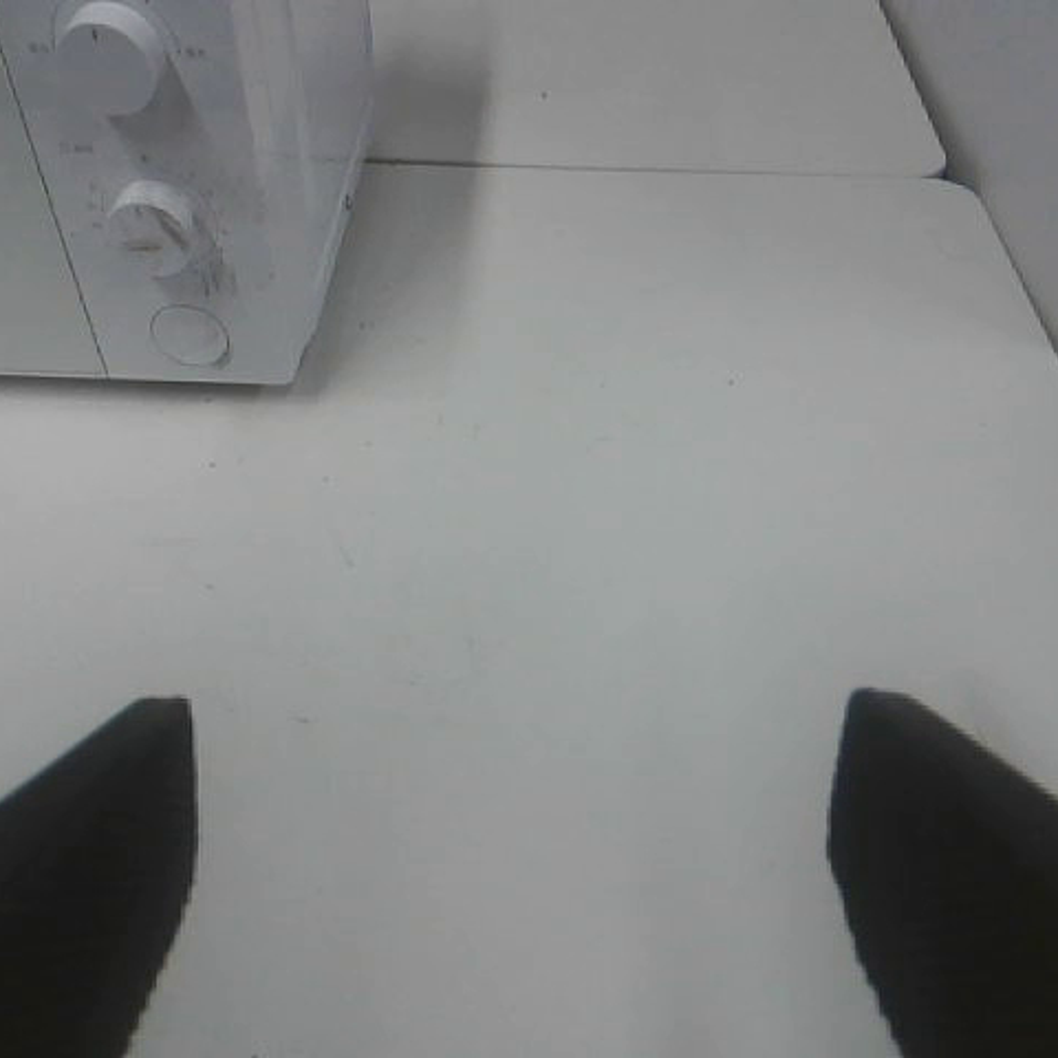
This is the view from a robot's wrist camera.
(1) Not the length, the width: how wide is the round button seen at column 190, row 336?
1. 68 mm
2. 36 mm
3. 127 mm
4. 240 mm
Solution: 2
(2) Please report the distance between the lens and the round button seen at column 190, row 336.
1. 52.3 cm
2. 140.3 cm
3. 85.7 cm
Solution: 1
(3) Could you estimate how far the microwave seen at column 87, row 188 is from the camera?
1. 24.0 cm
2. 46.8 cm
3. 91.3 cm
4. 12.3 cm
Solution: 2
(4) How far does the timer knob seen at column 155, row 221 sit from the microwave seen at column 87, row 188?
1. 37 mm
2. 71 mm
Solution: 1
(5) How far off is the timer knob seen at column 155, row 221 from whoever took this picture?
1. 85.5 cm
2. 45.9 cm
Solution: 2
